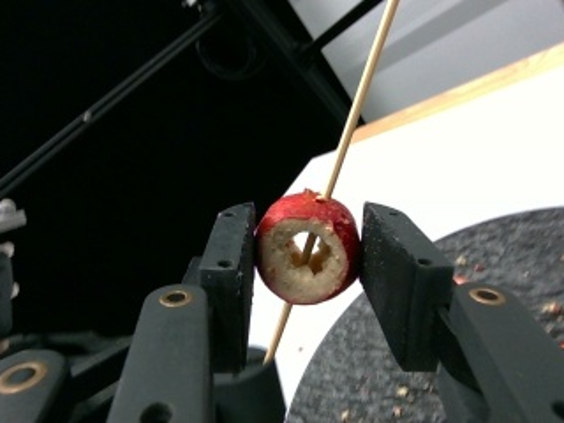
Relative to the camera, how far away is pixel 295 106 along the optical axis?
160.2cm

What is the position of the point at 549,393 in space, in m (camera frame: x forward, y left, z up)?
(0.046, -0.032, -0.022)

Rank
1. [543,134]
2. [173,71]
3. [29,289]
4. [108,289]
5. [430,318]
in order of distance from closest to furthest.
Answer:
1. [430,318]
2. [543,134]
3. [29,289]
4. [108,289]
5. [173,71]

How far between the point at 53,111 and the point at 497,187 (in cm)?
118.5

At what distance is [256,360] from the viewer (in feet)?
0.41

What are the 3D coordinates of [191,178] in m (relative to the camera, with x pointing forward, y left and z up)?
(1.328, 0.316, 0.114)

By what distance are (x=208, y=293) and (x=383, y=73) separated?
1760 mm

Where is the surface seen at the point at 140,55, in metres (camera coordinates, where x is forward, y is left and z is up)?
(1.251, 0.468, 0.515)

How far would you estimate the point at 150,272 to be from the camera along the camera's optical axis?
122.2 cm

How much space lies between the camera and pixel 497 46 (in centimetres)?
136.0

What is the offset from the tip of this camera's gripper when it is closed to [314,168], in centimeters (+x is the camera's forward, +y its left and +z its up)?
(47.5, -4.2, 7.5)

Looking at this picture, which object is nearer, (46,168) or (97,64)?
(46,168)

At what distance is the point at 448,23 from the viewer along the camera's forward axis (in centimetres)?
139.4

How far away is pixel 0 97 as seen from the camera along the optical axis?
102.0 cm

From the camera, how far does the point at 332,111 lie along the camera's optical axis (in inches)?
61.17

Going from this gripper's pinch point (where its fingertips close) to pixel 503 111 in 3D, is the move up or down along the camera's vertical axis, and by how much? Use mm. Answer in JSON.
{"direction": "up", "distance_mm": 94}

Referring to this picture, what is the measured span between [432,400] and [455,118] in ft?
0.96

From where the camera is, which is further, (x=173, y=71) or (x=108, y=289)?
(x=173, y=71)

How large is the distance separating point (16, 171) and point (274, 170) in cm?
85.7

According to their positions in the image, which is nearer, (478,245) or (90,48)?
(478,245)

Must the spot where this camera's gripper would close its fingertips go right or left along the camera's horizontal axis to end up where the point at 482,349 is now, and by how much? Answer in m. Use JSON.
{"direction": "right", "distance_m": 0.022}

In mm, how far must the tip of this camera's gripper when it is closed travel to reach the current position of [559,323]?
123

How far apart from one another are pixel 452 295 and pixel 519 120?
0.964 ft

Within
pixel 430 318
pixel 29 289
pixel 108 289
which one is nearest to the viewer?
pixel 430 318

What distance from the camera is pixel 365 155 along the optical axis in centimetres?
48.1

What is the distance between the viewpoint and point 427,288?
7.1 cm

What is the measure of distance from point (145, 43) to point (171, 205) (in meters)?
0.55
